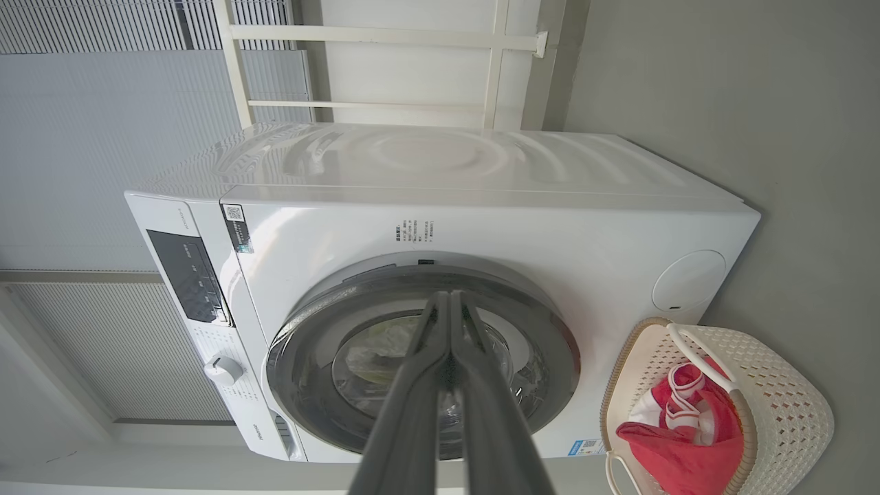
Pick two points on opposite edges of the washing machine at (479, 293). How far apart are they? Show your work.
Actual span ≈ 75.5 cm
Endpoints: (170, 293), (715, 293)
Span in pixels = 715 − 170 = 545 px
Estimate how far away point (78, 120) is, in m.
1.009
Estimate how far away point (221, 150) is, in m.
0.533
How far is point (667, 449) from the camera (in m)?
0.394
